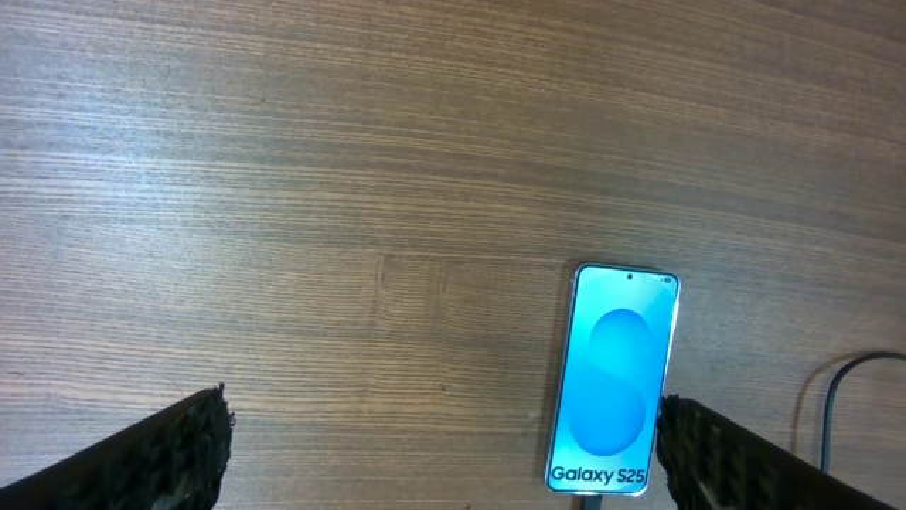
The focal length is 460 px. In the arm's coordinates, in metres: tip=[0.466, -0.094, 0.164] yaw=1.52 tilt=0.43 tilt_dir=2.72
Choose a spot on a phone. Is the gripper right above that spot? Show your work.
Phone: at (624, 305)
Spot straight below the gripper: (402, 297)
Offset right in the picture ≈ 0.137 m
Offset up in the picture ≈ -0.007 m
Picture right, in the arm's axes = (cos(yaw), sin(yaw)) = (cos(1.52), sin(1.52)) = (0.051, 0.999)
Picture up, in the arm's axes = (-sin(yaw), cos(yaw)) = (-0.999, 0.051)
Move = offset right × picture right + offset up × picture up = 0.137 × (0.051, 0.999) + (-0.007) × (-0.999, 0.051) = (0.014, 0.137) m
Goal = tip + move = (0.466, -0.094) + (0.014, 0.137) = (0.480, 0.043) m
Length of the move = √(0.014² + 0.137²) = 0.138 m
Lined up (within 0.02 m)? 0.138 ≥ 0.02, so no
